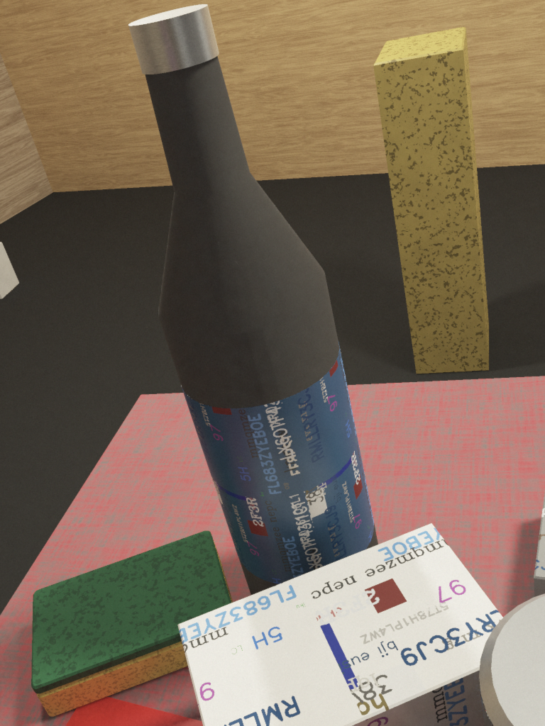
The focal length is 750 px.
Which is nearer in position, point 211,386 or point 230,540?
point 211,386

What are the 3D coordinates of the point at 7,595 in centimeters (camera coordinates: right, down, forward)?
(-58.9, 51.8, 167.6)

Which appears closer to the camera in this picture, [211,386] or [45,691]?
[211,386]

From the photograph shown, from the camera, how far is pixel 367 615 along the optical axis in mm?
321

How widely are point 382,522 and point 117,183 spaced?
4.079m

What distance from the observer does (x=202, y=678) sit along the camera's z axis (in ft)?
1.024

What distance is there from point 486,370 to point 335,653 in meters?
1.788

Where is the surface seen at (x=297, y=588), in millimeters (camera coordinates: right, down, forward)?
(11, 102, 342)

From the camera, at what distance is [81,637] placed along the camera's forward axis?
0.397 metres

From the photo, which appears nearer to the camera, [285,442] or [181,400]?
[285,442]

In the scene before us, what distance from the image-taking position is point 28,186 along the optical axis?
434.7 cm

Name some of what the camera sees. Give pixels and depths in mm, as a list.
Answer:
- sponge [121,622]: 399 mm

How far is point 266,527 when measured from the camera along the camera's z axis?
14.12 inches

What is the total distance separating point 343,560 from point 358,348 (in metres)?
1.916

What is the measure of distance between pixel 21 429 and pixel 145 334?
56.8 cm

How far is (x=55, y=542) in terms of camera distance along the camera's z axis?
0.506 meters

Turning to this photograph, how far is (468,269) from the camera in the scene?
1.862 metres

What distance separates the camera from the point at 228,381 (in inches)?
12.40
